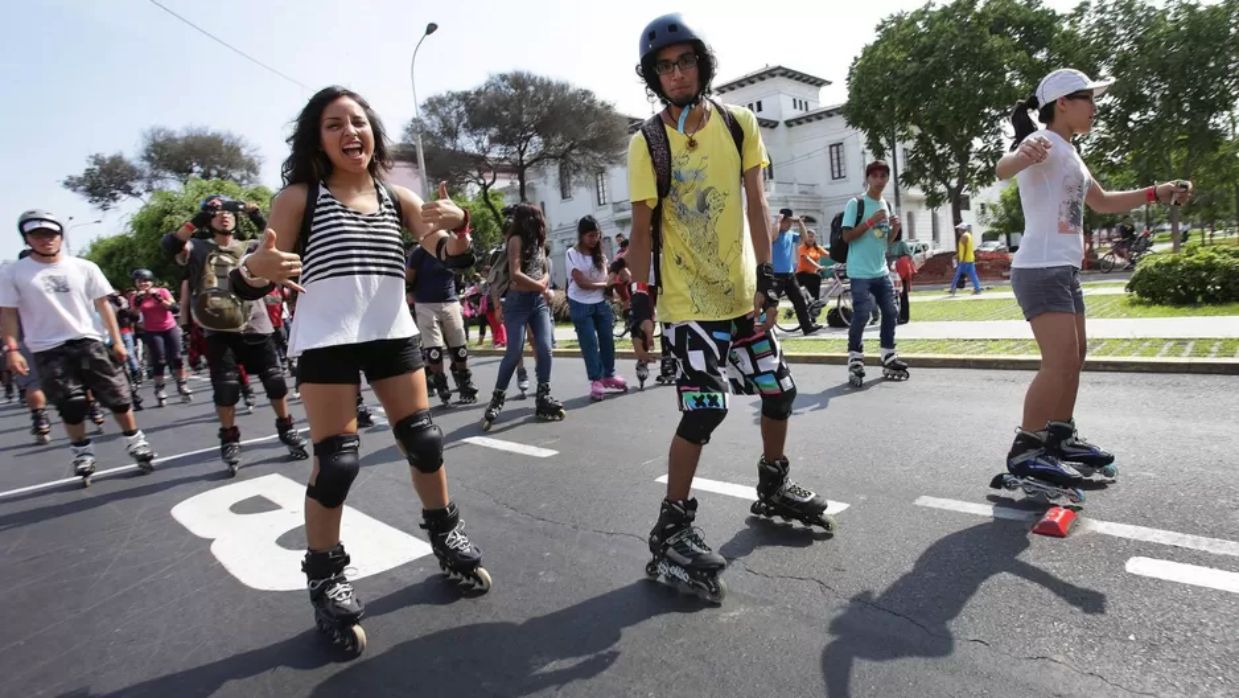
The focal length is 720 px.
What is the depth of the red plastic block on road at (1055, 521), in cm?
296.5
